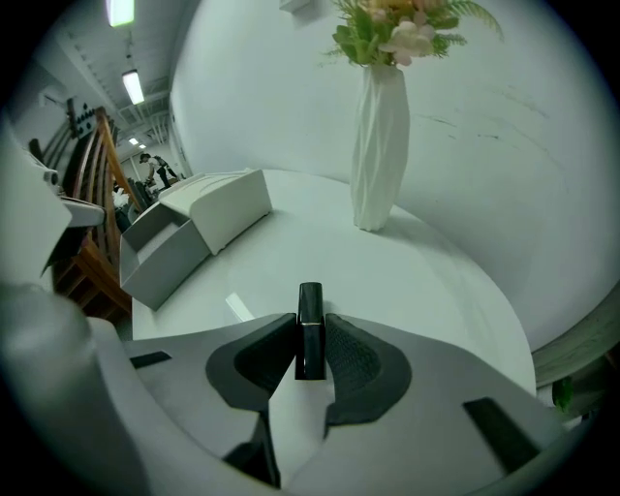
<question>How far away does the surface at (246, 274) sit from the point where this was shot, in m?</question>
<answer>Estimated at 0.172 metres.</answer>
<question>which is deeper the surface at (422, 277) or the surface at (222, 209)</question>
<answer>The surface at (222, 209) is farther.</answer>
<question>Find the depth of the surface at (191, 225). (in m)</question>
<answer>The surface at (191, 225) sits about 0.157 metres away.</answer>
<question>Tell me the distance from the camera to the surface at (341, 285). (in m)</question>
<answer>Estimated at 0.154 metres.</answer>
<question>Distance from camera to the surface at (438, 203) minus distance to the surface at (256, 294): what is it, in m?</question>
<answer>Estimated 0.096 metres.</answer>
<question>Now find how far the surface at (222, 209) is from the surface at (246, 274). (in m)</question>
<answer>Around 0.098 metres.</answer>
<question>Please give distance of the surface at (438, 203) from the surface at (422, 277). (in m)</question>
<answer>That's roughly 0.208 metres.</answer>
